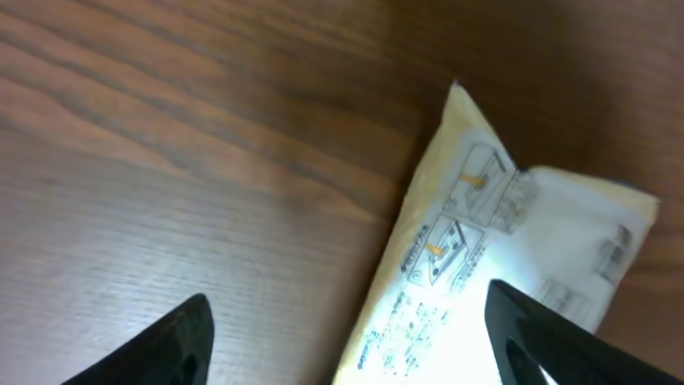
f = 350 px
> How far is pixel (253, 90) from where the picture was taken?
The depth is 0.165 metres.
> Distance of pixel (201, 107) from the lens?
Pixel (201, 107) sits about 0.162 metres away.
> The packet seen at (502, 224) is how far from the camera?
0.173 metres.
> Would you say pixel (515, 229) lies more than 0.32 metres from where the camera is? Reply YES or NO.
NO
> depth of pixel (169, 228)
Around 0.165 metres.
> What's the distance from my viewpoint to pixel (342, 214)?
About 0.181 metres from the camera.
> how far apart pixel (643, 181) and the packet seen at (502, 224)
Somewhere around 0.124 metres.
> depth of pixel (643, 181)
Approximately 0.219 metres.
